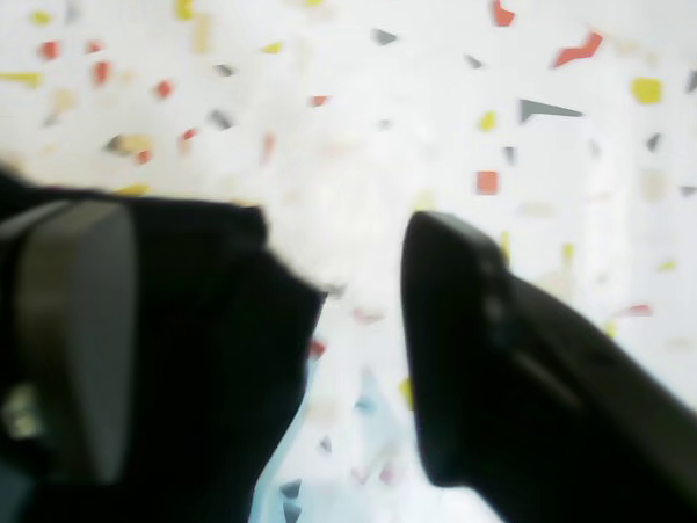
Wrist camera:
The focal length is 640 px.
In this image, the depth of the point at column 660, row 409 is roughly 73 mm.
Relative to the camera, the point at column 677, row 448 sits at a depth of 67 mm.
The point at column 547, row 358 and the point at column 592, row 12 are 213 mm apart.
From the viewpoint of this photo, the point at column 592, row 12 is 256 mm away.
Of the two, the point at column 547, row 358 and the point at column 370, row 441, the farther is the point at column 370, row 441.
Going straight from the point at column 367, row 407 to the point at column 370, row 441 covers 13 mm.
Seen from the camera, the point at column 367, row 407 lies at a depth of 240 mm.
